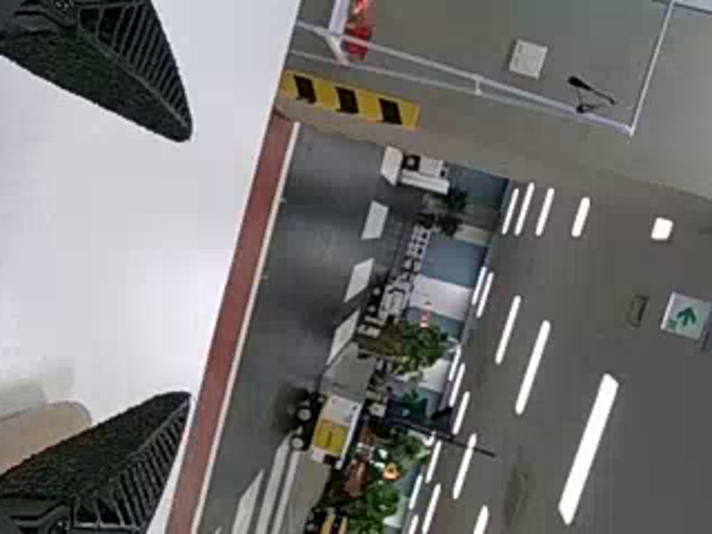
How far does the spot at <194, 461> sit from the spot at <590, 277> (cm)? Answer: 414
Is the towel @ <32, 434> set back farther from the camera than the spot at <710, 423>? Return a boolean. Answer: false
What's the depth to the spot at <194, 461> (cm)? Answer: 305
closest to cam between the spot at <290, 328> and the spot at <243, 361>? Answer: spot at <243, 361>
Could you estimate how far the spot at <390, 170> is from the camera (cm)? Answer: 744
